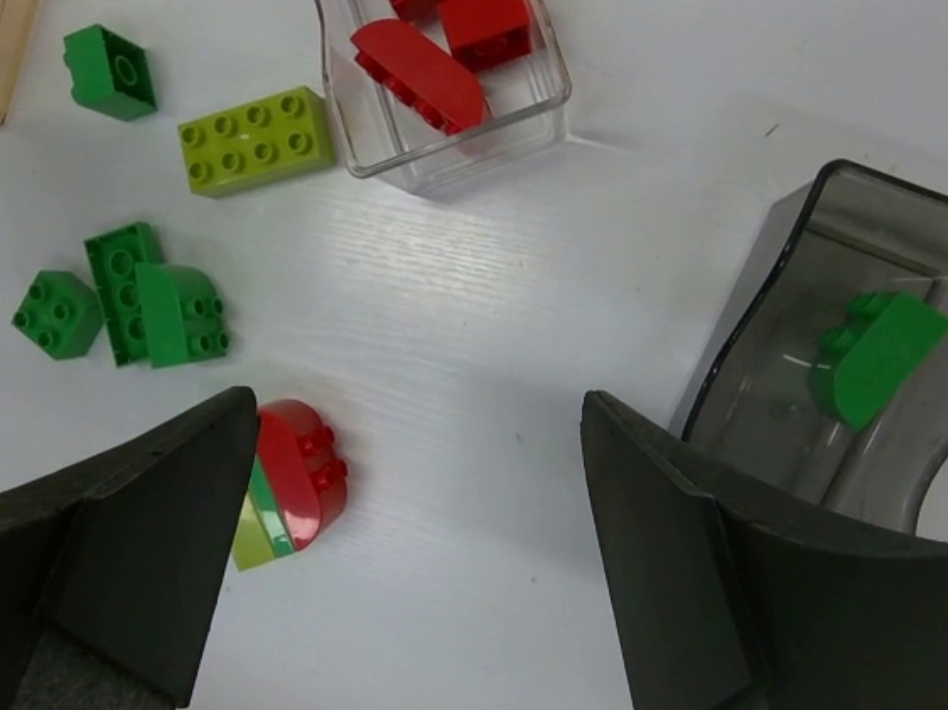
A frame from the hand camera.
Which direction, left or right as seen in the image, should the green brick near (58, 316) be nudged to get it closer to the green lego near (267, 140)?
Right
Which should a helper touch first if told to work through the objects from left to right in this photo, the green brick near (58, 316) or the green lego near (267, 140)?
The green brick
